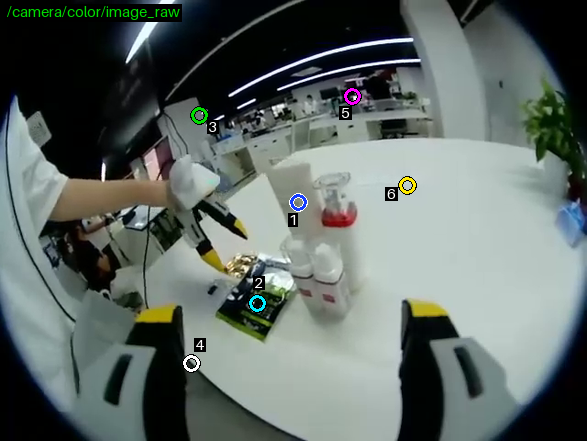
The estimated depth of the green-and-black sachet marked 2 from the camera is 28.6 centimeters.
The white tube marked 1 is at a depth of 22.1 centimeters.
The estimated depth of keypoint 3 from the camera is 386.5 centimeters.
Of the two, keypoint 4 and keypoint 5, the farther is keypoint 5.
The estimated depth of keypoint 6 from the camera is 44.9 centimeters.
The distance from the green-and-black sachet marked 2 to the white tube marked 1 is 18.0 centimeters.
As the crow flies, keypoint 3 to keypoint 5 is 377.8 centimeters.
